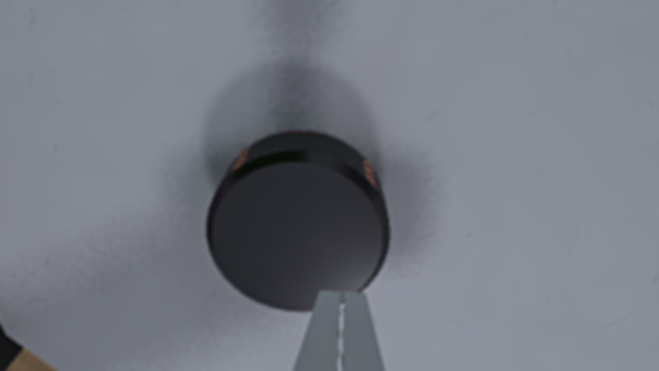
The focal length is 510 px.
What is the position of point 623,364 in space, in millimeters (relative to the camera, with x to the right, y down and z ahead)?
(170, 103, 303)

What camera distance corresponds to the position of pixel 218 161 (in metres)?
0.254

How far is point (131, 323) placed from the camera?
0.974ft

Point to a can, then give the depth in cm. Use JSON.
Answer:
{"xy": [298, 220], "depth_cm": 22.8}

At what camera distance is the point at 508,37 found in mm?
228

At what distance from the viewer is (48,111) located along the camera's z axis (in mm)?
245

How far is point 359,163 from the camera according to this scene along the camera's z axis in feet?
0.762

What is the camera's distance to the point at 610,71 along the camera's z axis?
0.766 ft

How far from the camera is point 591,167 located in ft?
0.830

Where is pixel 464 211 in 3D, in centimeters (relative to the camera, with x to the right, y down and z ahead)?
(6.9, 1.3, 26.4)

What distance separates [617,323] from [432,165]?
145 mm

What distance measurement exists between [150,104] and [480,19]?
0.159m

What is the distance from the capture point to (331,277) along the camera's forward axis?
240 mm
